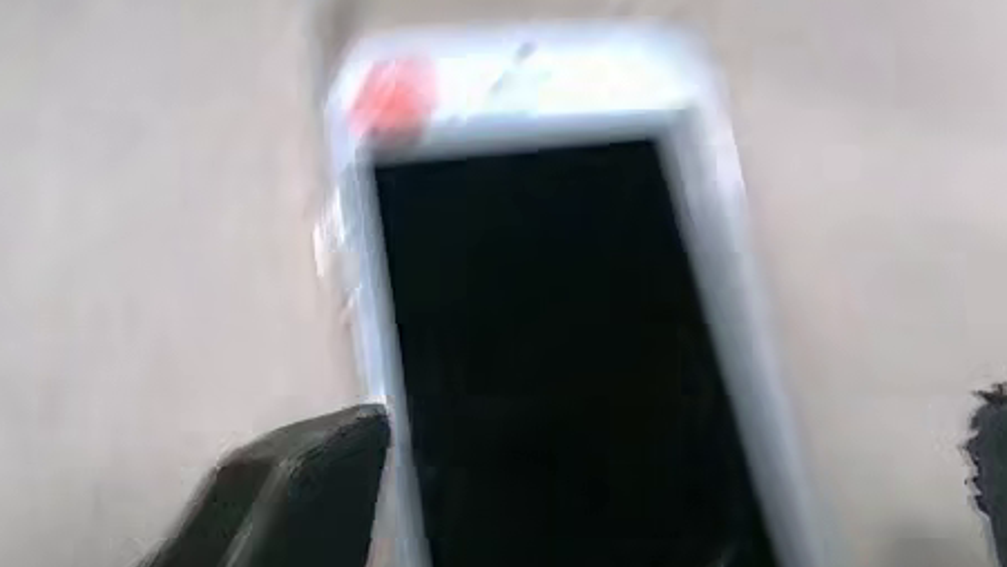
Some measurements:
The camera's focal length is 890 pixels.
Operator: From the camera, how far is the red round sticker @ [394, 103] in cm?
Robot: 13.8 cm
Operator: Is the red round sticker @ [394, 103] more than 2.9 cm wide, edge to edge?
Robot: no
